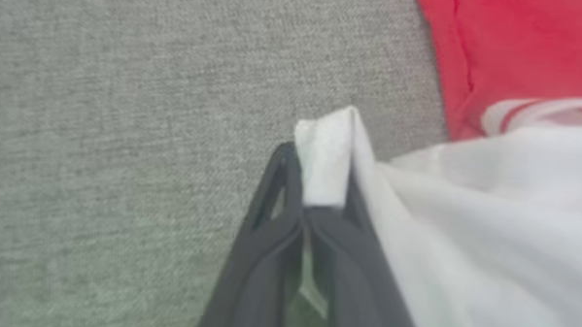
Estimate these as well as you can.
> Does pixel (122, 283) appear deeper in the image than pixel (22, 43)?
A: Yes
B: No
B: No
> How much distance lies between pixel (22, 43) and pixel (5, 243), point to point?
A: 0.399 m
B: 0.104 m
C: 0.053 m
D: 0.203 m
C: 0.053 m
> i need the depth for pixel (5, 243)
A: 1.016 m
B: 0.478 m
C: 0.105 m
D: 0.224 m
C: 0.105 m
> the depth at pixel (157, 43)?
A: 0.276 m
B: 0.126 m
B: 0.126 m
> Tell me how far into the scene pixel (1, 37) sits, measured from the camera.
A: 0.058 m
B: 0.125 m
B: 0.125 m
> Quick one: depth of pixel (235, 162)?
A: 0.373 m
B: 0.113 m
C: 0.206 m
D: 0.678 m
B: 0.113 m
